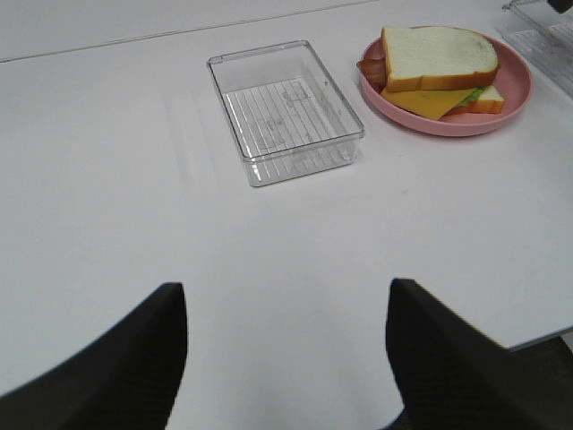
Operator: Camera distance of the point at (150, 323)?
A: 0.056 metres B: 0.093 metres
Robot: B: 0.093 metres
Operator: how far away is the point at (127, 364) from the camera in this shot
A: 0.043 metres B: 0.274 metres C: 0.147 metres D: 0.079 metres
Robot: D: 0.079 metres
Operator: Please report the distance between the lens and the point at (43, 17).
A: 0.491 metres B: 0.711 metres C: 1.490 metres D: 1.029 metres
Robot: B: 0.711 metres
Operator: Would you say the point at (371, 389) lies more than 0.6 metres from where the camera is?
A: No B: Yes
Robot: A: No
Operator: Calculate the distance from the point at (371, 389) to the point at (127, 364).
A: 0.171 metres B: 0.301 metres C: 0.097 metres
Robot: B: 0.301 metres
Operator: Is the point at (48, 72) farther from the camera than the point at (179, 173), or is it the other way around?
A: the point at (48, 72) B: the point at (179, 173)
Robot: A: the point at (48, 72)
